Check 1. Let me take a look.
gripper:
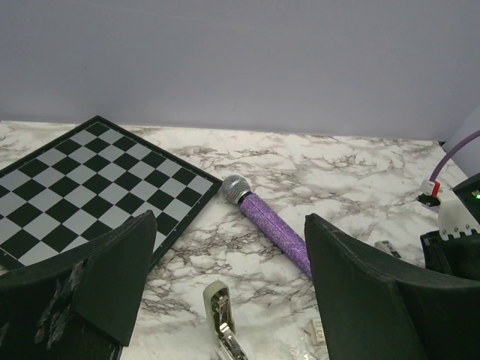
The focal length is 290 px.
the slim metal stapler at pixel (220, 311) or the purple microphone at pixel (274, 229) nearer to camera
I'd say the slim metal stapler.
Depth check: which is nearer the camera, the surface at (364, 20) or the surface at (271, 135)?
The surface at (364, 20), by the look of it.
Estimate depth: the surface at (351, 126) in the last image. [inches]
Its depth is about 30.7 inches.
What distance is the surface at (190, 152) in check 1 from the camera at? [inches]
Looks like 25.0 inches.
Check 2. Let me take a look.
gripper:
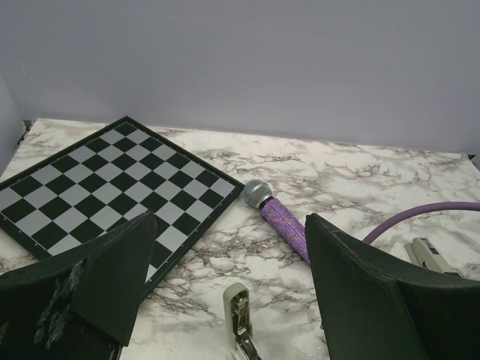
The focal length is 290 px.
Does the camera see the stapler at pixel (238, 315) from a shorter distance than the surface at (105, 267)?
no
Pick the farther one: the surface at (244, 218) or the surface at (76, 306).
The surface at (244, 218) is the more distant one.
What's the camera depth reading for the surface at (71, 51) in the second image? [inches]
Estimated at 21.6 inches.
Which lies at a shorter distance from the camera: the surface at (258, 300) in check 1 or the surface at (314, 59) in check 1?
Should be the surface at (258, 300) in check 1.
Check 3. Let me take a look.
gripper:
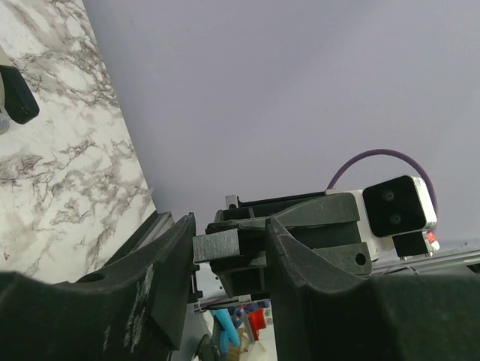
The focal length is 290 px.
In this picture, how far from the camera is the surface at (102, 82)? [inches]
25.5 inches from the camera.
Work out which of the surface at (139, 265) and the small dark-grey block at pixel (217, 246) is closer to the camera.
The surface at (139, 265), I think.
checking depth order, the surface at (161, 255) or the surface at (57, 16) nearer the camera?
The surface at (161, 255), by the look of it.
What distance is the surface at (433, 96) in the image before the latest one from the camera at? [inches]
That's 27.4 inches.
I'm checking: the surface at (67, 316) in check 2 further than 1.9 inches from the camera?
yes
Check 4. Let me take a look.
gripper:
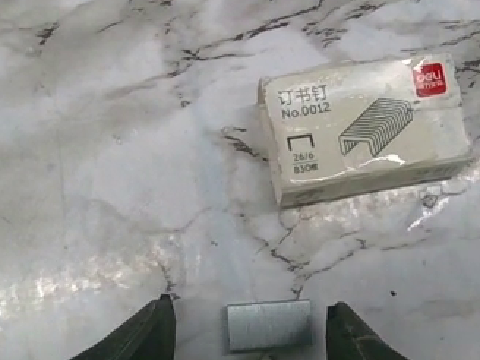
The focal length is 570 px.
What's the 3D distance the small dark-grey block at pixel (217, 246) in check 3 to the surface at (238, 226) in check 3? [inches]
approx 0.6 inches
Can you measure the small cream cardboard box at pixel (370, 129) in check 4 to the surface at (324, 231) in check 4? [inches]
Estimated: 1.2 inches.
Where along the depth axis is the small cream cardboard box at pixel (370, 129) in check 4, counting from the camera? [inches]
6.0 inches, roughly.
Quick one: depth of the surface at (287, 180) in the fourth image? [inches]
5.9 inches from the camera.
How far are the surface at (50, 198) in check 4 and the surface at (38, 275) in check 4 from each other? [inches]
Estimated: 0.8 inches.
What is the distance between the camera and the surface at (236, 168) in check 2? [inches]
24.8 inches or so.
